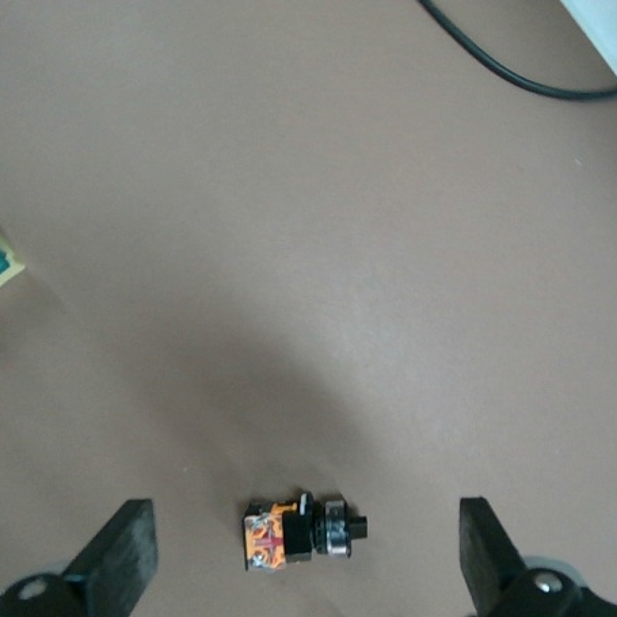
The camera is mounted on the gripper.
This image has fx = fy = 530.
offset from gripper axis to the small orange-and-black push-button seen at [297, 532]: 15 millimeters left, 84 millimeters down.
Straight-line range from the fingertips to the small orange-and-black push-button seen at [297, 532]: 171 millimeters.
